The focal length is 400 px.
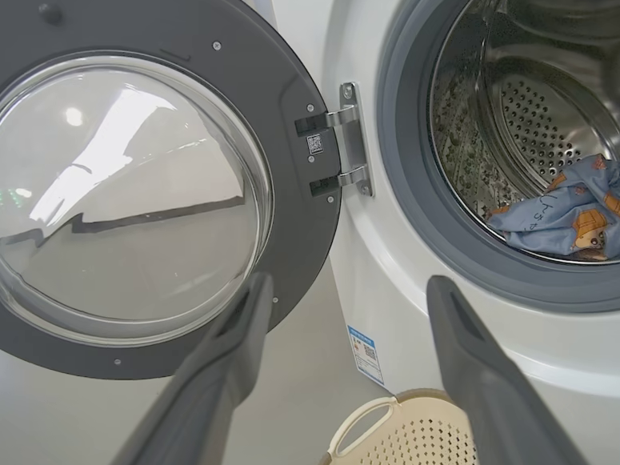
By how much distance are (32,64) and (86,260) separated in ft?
0.581

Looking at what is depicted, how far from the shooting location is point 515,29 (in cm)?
52.0

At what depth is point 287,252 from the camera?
0.460 m

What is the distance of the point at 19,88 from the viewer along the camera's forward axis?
336 millimetres

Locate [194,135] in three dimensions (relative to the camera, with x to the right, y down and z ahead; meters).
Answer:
(-0.102, -0.087, 0.359)

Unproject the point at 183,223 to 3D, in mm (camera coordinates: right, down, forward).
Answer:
(-123, -8, 400)

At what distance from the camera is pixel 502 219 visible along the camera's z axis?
436 mm

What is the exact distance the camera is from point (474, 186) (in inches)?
22.35

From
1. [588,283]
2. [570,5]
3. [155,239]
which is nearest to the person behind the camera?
[588,283]

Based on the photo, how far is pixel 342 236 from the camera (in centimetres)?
54.0

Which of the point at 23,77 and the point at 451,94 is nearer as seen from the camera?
the point at 23,77

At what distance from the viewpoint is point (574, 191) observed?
15.28 inches

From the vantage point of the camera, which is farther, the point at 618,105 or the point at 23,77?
the point at 618,105

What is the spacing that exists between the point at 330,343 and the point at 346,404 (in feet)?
0.483

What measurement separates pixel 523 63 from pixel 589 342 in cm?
41.1

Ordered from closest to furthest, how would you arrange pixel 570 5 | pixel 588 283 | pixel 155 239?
1. pixel 588 283
2. pixel 155 239
3. pixel 570 5

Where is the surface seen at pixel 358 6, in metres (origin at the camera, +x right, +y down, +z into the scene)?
(0.048, -0.215, 0.362)

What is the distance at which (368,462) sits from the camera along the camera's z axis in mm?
469

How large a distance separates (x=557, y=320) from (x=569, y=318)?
12 mm

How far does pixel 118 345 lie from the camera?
0.431 meters

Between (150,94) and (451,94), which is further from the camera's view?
(451,94)

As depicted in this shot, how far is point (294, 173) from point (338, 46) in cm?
14.0

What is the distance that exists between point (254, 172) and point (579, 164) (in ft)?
1.133
